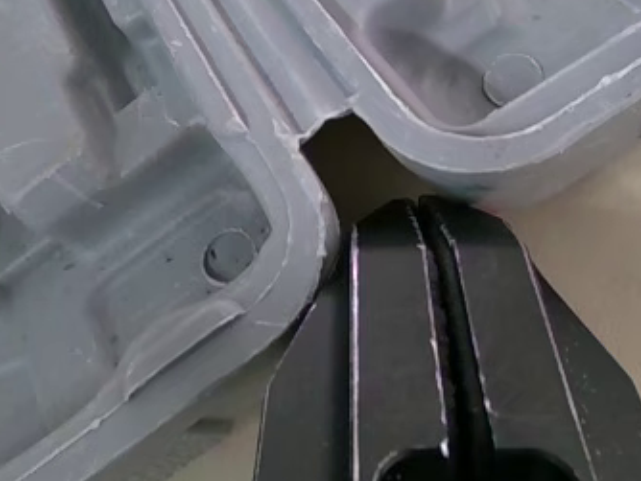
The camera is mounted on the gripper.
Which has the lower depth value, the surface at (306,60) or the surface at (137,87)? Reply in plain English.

I'd say the surface at (306,60).

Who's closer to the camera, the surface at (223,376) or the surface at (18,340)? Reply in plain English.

It's the surface at (223,376).

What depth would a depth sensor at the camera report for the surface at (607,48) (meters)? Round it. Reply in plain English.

0.08 m from the camera.

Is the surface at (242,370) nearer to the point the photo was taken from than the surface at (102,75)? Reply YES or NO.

YES.

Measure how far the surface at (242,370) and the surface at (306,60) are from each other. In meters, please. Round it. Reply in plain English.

The distance is about 0.04 m.

